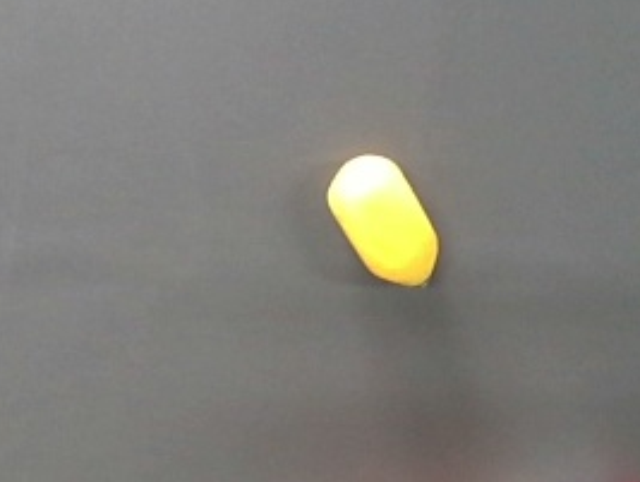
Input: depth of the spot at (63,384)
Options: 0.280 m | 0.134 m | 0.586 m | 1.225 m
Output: 0.586 m
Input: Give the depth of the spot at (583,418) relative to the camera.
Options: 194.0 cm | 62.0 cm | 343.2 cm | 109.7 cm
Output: 62.0 cm
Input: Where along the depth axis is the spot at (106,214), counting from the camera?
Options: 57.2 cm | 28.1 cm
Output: 57.2 cm
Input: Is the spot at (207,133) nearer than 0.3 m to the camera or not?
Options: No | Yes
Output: No
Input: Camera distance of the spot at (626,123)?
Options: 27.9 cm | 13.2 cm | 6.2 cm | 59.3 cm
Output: 59.3 cm
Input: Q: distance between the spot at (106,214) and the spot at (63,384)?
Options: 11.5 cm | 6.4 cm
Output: 11.5 cm
